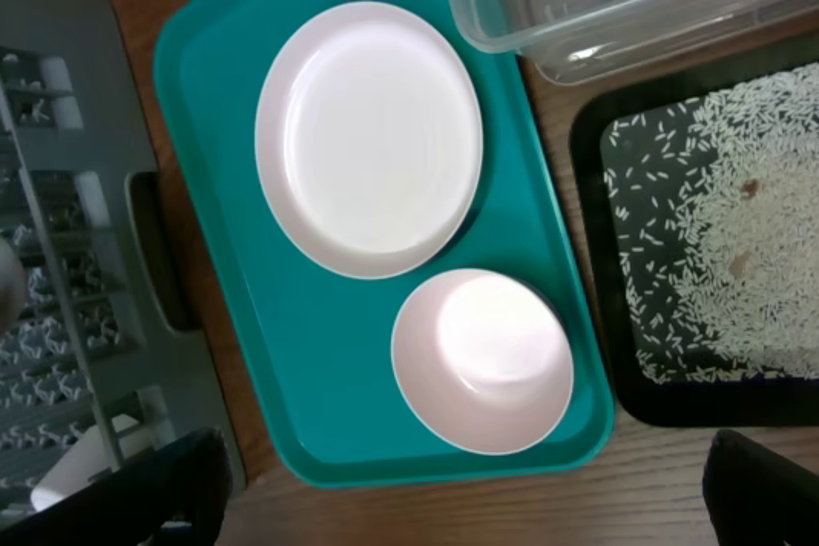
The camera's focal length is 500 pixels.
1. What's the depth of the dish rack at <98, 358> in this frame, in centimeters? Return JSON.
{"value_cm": 39.5}
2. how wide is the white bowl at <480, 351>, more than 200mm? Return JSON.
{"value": false}
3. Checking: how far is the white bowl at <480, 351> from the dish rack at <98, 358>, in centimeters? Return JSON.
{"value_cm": 30.7}
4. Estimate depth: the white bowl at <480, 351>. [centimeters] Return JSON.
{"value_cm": 35.6}
